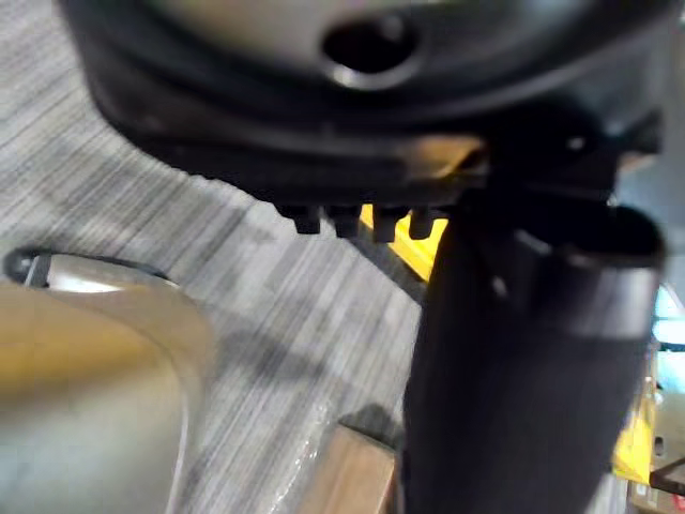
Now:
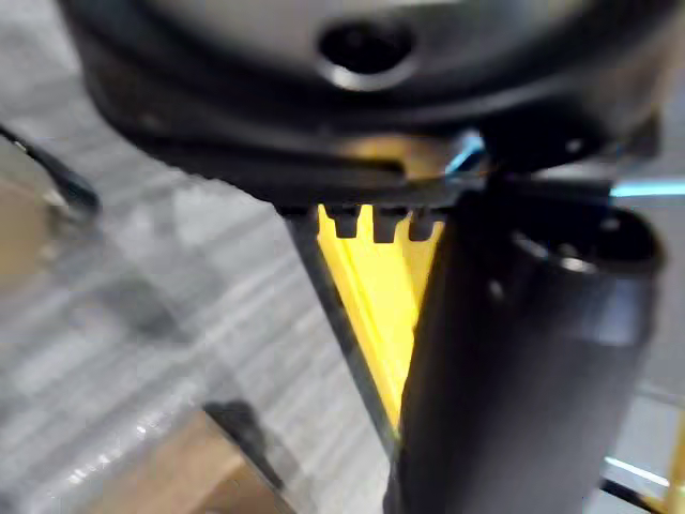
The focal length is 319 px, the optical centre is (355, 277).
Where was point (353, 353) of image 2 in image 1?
hidden
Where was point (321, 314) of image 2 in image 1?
[407, 295]
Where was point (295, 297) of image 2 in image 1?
[375, 289]
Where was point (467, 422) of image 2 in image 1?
on the gripper
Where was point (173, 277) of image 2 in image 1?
[262, 319]
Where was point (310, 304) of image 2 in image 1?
[392, 290]
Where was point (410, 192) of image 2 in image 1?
on the gripper
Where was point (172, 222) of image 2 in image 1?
[238, 271]
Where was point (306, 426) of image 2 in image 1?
hidden
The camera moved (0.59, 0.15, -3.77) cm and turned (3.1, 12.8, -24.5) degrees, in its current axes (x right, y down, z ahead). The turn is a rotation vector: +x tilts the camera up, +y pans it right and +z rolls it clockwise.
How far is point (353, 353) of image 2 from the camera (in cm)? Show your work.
In image 1: hidden, so can't triangulate
Estimated depth ≈ 95.1 cm
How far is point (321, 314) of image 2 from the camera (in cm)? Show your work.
In image 1: (407, 295)
Lens distortion: small
Corrected for the turn = (407, 295) rotated by (-3.1, -12.8, 24.5) degrees = (322, 317)
Shift in y = 317 - 314 = 3 px, too small to triangulate
Estimated depth ≈ 84.5 cm
